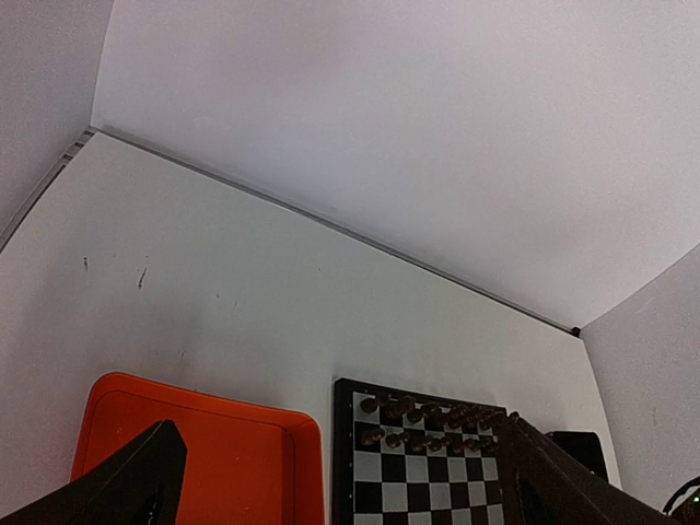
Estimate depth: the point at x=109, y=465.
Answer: Close to 6.5 centimeters.
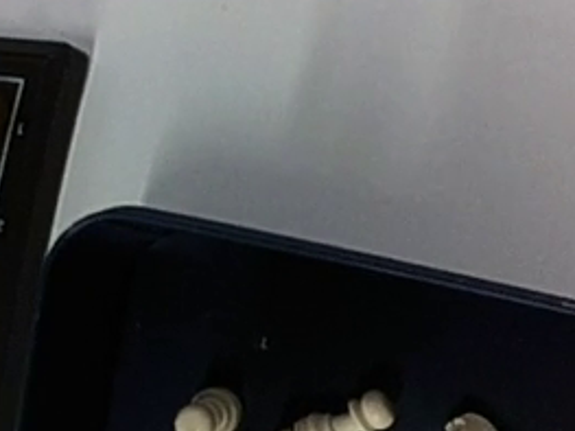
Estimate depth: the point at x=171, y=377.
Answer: Close to 22.7 centimeters.
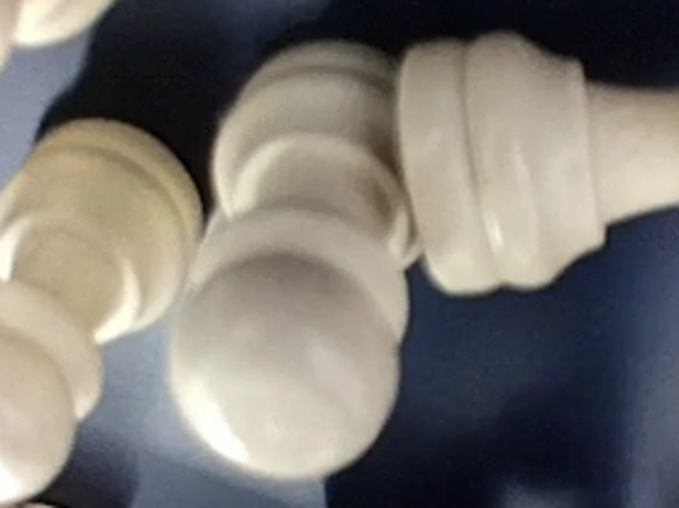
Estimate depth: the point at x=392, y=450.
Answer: Close to 7.8 centimeters.
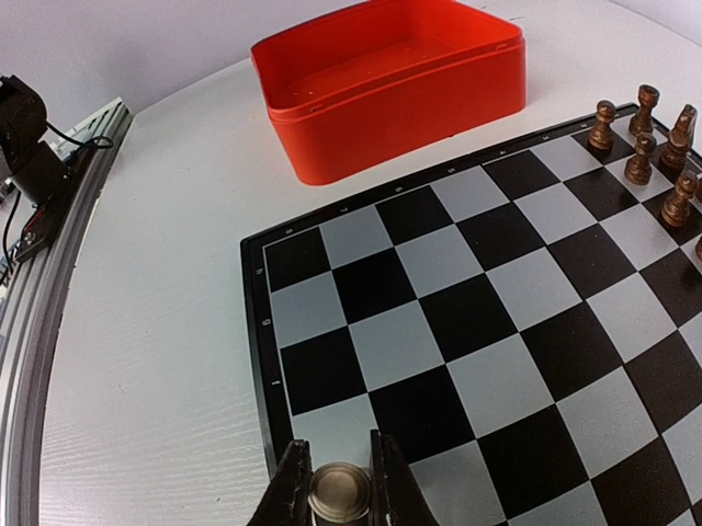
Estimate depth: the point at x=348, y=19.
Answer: Close to 32.0 centimeters.
